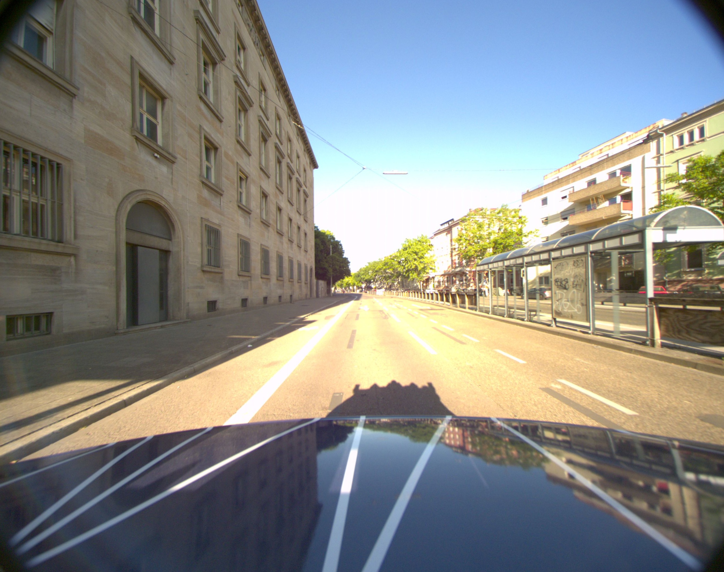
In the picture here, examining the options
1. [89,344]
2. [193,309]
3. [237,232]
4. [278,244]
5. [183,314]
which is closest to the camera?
[89,344]

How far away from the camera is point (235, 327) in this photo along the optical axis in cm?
1056

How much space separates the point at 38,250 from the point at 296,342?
20.6ft

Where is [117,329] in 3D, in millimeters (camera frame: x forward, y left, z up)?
(7580, 7332, -1222)

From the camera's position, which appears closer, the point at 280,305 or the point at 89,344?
the point at 89,344

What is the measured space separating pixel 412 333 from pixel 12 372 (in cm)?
948

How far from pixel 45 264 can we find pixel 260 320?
7596mm

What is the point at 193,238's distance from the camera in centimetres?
1109

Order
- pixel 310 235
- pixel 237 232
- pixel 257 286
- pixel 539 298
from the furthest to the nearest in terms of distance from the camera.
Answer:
pixel 310 235
pixel 257 286
pixel 237 232
pixel 539 298

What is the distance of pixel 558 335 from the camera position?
7.49 m

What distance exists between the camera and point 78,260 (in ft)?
21.7

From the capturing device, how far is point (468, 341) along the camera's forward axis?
7.58m

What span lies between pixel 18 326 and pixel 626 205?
41.1 meters

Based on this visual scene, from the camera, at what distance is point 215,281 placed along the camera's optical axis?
12.6m

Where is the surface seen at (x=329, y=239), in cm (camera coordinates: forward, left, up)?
(5579, 738, 1080)

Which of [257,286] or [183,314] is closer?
[183,314]

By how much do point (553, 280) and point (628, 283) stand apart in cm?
3442

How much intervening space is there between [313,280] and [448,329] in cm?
2918

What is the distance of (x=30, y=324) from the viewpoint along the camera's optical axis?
226 inches

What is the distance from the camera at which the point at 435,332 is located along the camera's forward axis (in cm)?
927

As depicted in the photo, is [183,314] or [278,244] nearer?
[183,314]

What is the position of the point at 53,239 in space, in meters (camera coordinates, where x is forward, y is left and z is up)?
(6.04, 7.37, 1.17)

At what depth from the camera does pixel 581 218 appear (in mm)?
29523
